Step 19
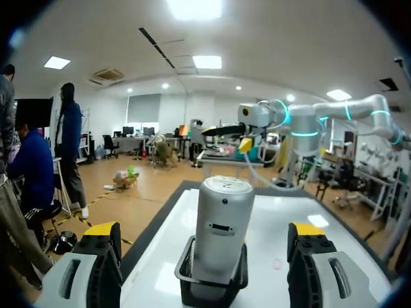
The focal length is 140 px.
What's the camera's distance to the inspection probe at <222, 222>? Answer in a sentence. Measured from the camera, the inspection probe at <222, 222> is 0.10 meters away.
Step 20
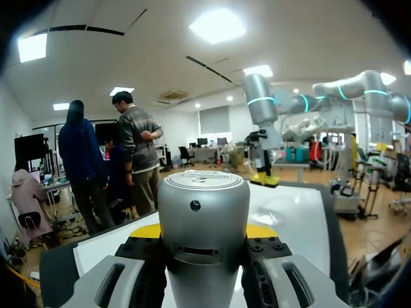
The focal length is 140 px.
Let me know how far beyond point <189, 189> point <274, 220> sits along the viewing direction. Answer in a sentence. How much farther point <274, 220> is than point <189, 189> from the camera: 0.34 meters.
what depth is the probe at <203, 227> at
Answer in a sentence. From the viewpoint of this photo, the probe at <203, 227> is 0.06 meters away.
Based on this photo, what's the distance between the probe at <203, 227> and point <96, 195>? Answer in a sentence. The direct distance between the probe at <203, 227> and point <96, 195> works out to 1.39 meters.
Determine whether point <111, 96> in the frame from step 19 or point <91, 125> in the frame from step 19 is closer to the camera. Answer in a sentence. Comparing point <111, 96> in the frame from step 19 and point <91, 125> in the frame from step 19, the smaller distance from the camera belongs to point <91, 125> in the frame from step 19.
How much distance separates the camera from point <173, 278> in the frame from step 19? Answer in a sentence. Point <173, 278> in the frame from step 19 is at a depth of 0.17 meters.
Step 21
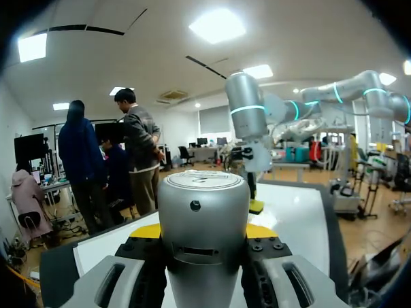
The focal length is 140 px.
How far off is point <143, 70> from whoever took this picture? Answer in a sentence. From the look of it, point <143, 70> is 2.50 meters from the camera.
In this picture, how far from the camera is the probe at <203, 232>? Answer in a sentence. The probe at <203, 232> is at a depth of 0.06 meters.
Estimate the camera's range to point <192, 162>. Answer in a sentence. From the lens, point <192, 162> is about 6.07 meters away.
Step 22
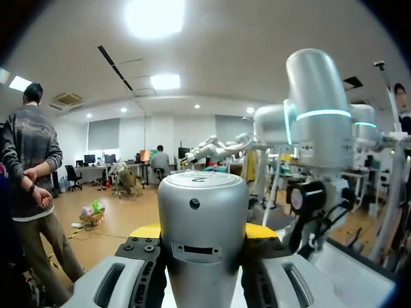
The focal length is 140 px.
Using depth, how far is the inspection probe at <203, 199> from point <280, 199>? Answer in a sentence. The distance separating the inspection probe at <203, 199> and point <280, 199> is roughly 3.42 meters.
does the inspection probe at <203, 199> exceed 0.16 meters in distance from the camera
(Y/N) N
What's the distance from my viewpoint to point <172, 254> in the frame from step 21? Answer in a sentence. Relative to the camera, point <172, 254> in the frame from step 21 sits at a depth of 0.06 meters.
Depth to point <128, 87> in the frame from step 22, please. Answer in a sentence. Point <128, 87> in the frame from step 22 appears at a camera distance of 2.72 meters.
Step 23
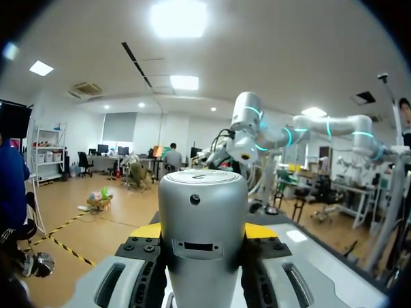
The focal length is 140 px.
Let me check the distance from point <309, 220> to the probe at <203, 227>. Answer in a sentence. Point <309, 220> and the probe at <203, 227> sit about 3.09 meters from each other.
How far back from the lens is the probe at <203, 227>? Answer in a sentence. The z-distance from the camera to the probe at <203, 227> is 0.06 meters.
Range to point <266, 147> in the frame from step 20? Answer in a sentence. The camera sees point <266, 147> in the frame from step 20 at a depth of 0.44 meters.
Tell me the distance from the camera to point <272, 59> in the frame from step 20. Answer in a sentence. The z-distance from the camera to point <272, 59> in the frame from step 20 is 2.23 meters.
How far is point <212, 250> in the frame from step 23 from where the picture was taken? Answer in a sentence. The distance between the lens and point <212, 250> in the frame from step 23 is 0.06 meters.
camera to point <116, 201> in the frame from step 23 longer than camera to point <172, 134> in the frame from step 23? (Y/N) N
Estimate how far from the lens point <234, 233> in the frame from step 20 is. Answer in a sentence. Relative to the camera, point <234, 233> in the frame from step 20 sits at a depth of 0.07 meters.
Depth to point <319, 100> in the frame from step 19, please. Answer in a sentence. The range from the camera to point <319, 100> in the frame from step 19 is 3.35 meters.
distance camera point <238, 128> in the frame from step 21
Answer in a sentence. Point <238, 128> in the frame from step 21 is at a depth of 0.38 meters.
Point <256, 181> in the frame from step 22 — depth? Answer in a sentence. Point <256, 181> in the frame from step 22 is at a depth of 2.15 meters.
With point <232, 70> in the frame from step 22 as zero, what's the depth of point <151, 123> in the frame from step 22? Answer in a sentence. Relative to point <232, 70> in the frame from step 22, point <151, 123> in the frame from step 22 is further back by 2.14 meters.
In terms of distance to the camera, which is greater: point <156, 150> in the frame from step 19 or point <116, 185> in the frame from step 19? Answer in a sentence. Given point <156, 150> in the frame from step 19 and point <116, 185> in the frame from step 19, the farther one from the lens is point <156, 150> in the frame from step 19.
